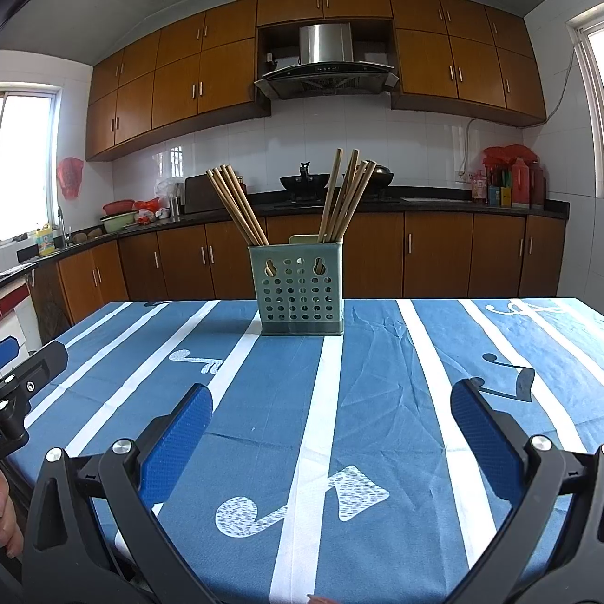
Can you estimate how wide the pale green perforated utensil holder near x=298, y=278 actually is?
0.123 metres
